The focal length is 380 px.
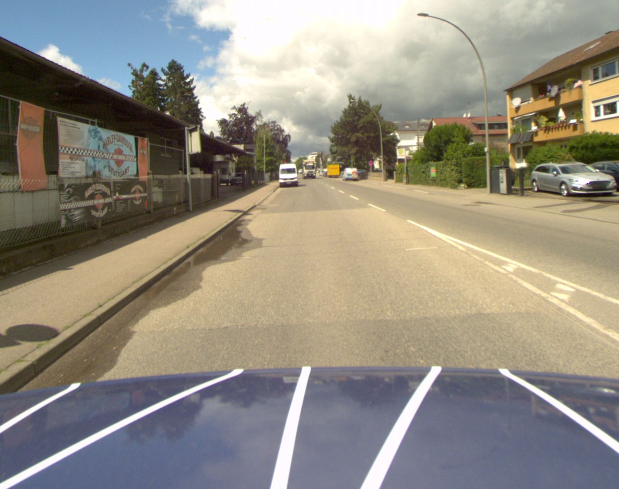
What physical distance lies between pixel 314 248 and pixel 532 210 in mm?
10163

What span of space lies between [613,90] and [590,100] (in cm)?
211

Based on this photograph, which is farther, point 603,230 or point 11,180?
point 603,230

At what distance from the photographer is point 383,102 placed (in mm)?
54299

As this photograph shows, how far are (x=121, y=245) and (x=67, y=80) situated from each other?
4728mm

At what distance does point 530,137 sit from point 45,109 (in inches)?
1461

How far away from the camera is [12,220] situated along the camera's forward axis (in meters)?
7.37

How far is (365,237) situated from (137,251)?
516 centimetres

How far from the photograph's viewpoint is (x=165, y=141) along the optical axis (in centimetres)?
2704

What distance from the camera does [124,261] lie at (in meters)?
7.29

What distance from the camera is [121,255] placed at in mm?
7789

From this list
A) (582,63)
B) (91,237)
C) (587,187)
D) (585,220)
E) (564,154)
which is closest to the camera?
(91,237)

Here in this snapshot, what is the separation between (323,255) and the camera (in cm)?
777

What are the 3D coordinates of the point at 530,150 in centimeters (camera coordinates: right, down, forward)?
(2245, -962, 3819)

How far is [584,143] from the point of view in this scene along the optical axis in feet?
82.4

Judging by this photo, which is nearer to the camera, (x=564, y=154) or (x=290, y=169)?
(x=564, y=154)

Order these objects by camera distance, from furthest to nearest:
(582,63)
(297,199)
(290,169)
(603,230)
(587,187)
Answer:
(290,169)
(582,63)
(297,199)
(587,187)
(603,230)

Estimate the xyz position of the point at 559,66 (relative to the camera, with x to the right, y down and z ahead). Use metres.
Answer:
(21.76, -15.46, 31.39)

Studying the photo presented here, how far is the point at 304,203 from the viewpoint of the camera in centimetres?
2017

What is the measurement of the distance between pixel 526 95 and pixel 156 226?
3739 cm

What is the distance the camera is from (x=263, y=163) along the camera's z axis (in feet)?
204

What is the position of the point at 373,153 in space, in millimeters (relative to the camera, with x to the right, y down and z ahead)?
(9254, -13321, 54333)
